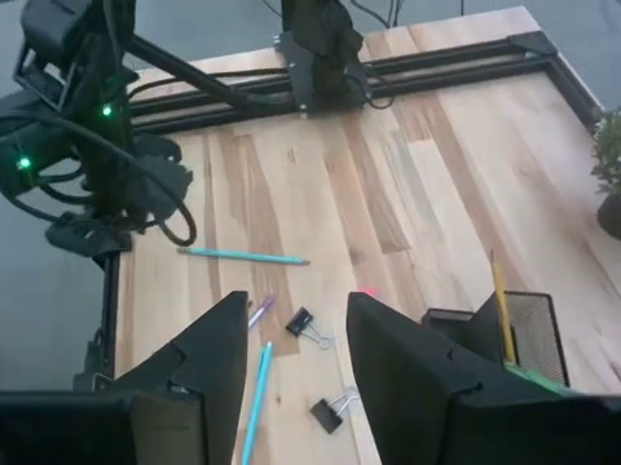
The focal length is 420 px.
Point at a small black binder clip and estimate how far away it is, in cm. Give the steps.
Position in the image: (302, 327)
Endpoints: (293, 316), (326, 349)
Size in pixels = sqrt((326 - 293)^2 + (349 - 316)^2) = 47 px
True size: about 5.6 cm
Distance from the camera = focal length * true size / size in pixels = 420 * 5.6 / 47 = 50.0 cm
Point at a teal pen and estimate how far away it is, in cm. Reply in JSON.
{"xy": [267, 348], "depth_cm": 51.4}
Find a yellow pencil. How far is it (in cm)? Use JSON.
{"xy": [506, 333], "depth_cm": 42.2}
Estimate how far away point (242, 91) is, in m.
0.687
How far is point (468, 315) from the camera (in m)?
0.497
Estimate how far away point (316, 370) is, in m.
0.497
